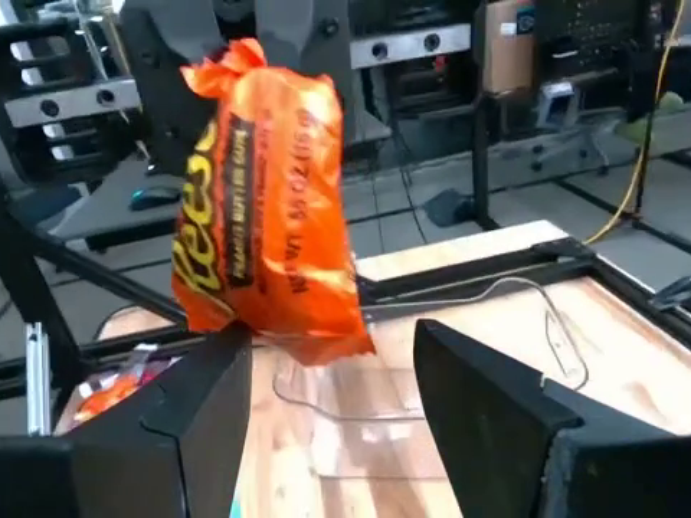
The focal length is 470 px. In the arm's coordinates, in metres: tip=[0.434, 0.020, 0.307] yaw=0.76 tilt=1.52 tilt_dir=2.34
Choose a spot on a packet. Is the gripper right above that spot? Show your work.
Packet: pixel (264, 202)
Where the gripper would land: (341, 338)
Offset right in the image ~ -0.011 m
Offset up in the image ~ -0.002 m
Image right, in the arm's axes = (cos(yaw), sin(yaw)) = (cos(0.76), sin(0.76)) = (0.725, 0.689)
Image up, in the arm's axes = (-sin(yaw), cos(yaw)) = (-0.689, 0.725)
Move = offset right * image right + offset up * image up = -0.011 * (0.725, 0.689) + (-0.002) * (-0.689, 0.725) = (-0.007, -0.009) m
Goal = tip + move = (0.434, 0.020) + (-0.007, -0.009) = (0.427, 0.011) m
Distance to move = sqrt((-0.007)**2 + (-0.009)**2) = 0.011 m
Lined up (within 0.02 m)? 0.011 < 0.02, so yes
